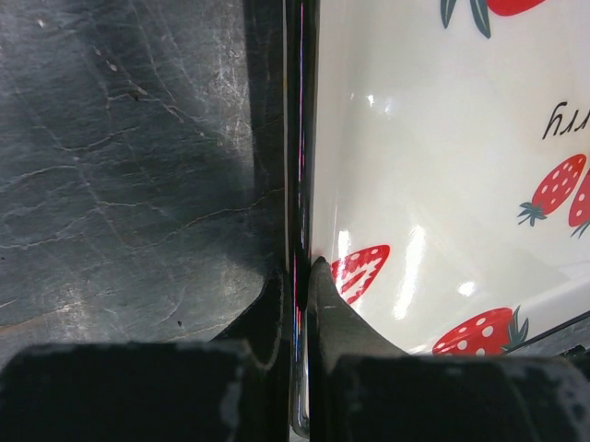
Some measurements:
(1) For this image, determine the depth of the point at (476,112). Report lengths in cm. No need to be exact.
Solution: 15 centimetres.
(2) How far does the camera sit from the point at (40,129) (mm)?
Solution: 94 millimetres.
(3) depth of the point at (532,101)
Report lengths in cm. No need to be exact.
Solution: 15 centimetres.
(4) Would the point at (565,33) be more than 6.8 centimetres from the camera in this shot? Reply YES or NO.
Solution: YES.
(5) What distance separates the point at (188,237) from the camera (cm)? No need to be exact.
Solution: 13 centimetres.
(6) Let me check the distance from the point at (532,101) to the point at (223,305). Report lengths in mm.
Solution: 144 millimetres.
